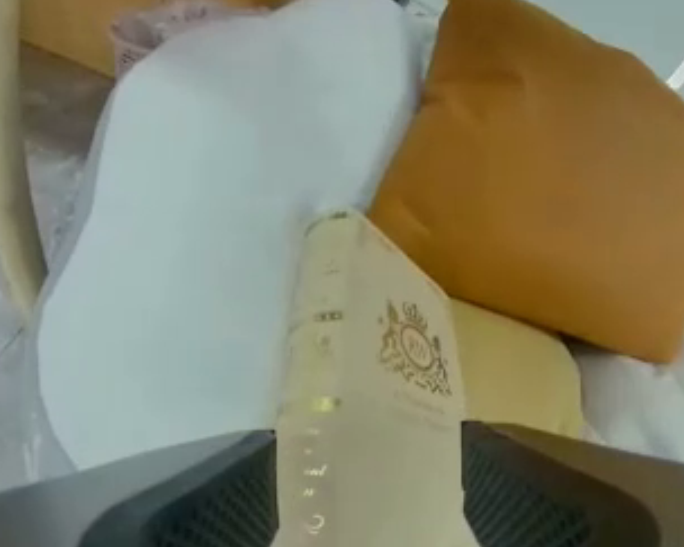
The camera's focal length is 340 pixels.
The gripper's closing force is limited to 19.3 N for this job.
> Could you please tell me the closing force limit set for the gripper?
The gripper's closing force is limited to 19.3 N.
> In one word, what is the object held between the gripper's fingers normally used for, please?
Reading
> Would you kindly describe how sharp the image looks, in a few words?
Somewhat soft and blurry
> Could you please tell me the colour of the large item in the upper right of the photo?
Orange-brown
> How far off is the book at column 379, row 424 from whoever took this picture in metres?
0.175 m.
